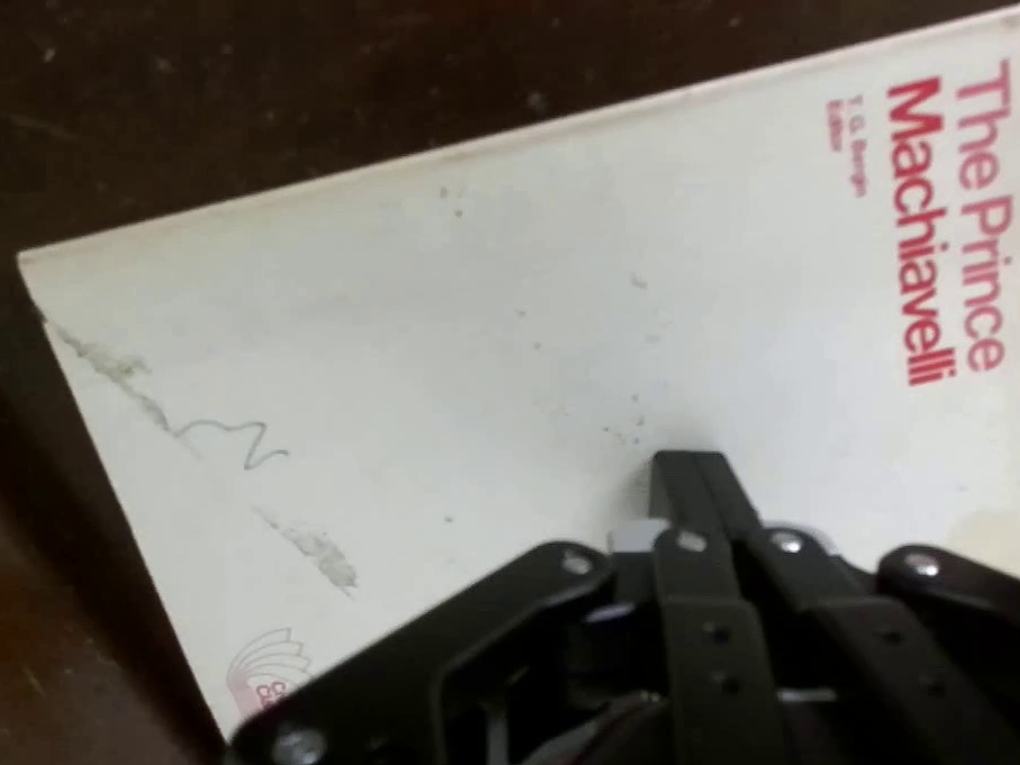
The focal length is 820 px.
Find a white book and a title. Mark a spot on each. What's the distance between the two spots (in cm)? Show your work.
White book: pixel (393, 352), depth ≈ 16.5 cm
Title: pixel (928, 262), depth ≈ 16.3 cm
Gap across the image ≈ 10.8 cm
Depth gap = 16.5 − 16.3 = 0.2 cm
Straight-line distance = √(gap across the image² + depth gap²) = √(10.8² + 0.2²) = 10.8 cm
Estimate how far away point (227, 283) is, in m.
0.16
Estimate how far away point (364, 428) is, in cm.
17.0
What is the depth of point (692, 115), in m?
0.15
